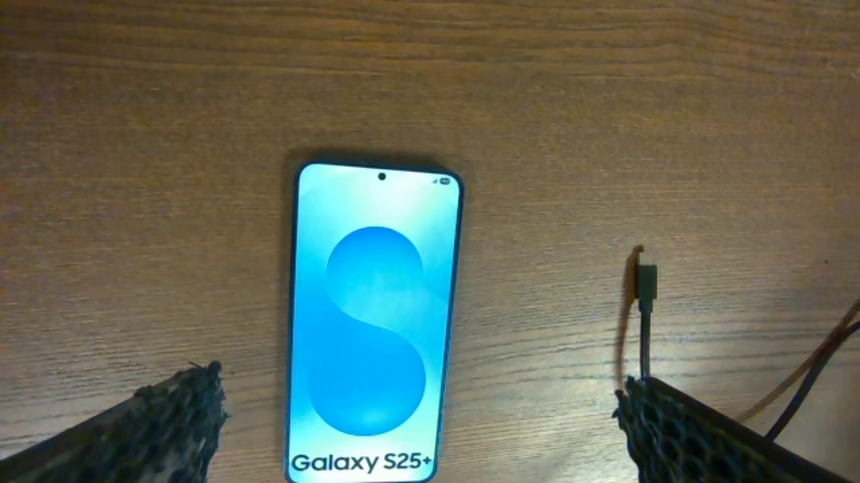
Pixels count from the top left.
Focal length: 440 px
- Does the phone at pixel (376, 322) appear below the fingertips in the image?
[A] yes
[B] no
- B
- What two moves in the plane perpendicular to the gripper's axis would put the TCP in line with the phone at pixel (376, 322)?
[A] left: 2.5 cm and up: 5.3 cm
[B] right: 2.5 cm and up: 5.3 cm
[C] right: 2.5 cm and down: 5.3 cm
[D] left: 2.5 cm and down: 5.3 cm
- D
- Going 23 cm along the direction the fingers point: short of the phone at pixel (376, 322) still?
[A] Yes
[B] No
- B
